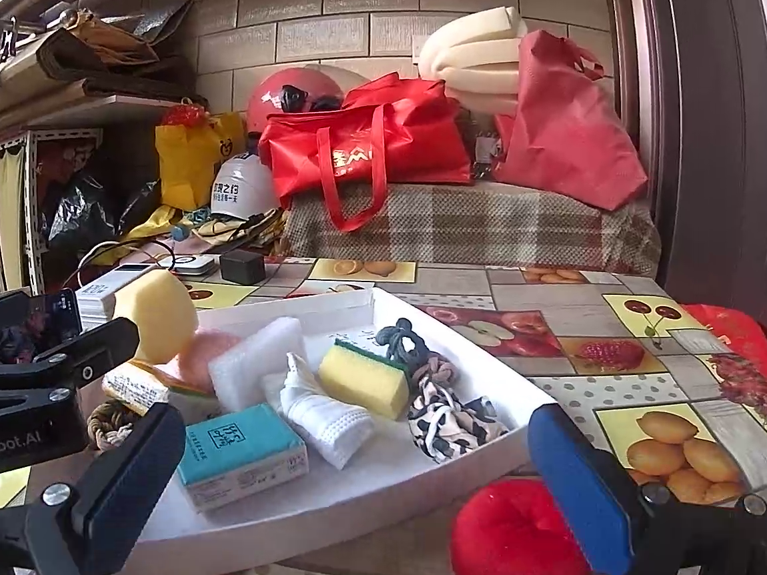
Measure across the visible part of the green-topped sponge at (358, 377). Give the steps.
Actual size ≈ 6.4 cm
Edges: (320, 362), (408, 397)
Size in the image = √((408 − 320)² + (397 − 362)²) = 95 px
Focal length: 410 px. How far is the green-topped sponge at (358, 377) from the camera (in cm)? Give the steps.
Depth = focal length × actual size ÷ size in the image = 410 × 6.4 ÷ 95 = 27.6 cm
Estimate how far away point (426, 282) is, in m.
0.572
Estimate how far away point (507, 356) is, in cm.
36.6
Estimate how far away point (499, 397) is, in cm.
26.0
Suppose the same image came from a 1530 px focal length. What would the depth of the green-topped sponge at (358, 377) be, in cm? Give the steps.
Depth = focal length × actual size ÷ size in the image = 1530 × 6.4 ÷ 95 = 103.1 cm
